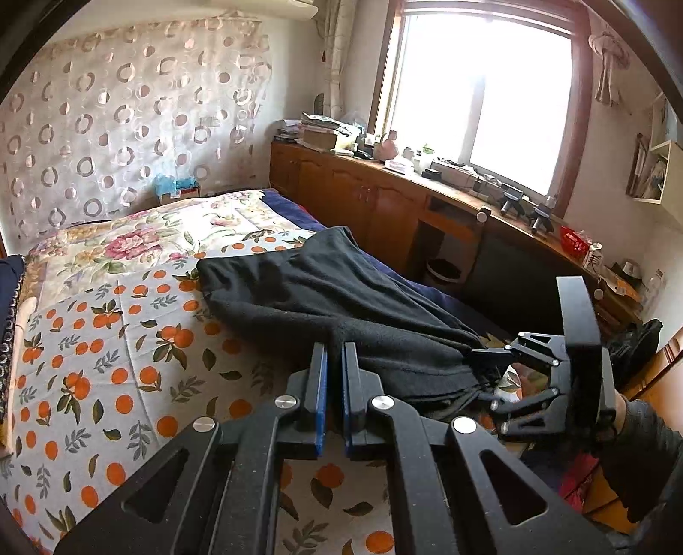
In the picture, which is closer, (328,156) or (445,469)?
(445,469)

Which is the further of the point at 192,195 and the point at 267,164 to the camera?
the point at 267,164

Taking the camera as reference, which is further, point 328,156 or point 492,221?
point 328,156

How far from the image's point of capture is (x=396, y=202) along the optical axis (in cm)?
139.1

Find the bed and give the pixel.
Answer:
(106, 341)

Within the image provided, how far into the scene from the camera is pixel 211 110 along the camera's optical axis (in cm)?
147.0

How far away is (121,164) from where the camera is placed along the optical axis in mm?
1205

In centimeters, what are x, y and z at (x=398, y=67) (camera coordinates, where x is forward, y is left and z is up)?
(147.8, -43.1, 154.7)

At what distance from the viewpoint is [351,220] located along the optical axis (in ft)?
5.422

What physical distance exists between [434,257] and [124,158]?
215.6 cm

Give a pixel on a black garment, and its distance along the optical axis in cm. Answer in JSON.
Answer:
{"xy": [323, 299], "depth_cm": 27.3}

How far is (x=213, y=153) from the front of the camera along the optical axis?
5.491 ft

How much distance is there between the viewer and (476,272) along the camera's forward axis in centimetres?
74.3

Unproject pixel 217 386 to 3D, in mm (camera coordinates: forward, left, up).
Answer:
(203, 110, -95)

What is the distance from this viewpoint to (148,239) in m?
0.854

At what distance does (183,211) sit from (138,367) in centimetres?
112.9

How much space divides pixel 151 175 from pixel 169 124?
15.06 inches

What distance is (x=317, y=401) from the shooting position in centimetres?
7.5

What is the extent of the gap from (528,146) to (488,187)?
0.405 meters
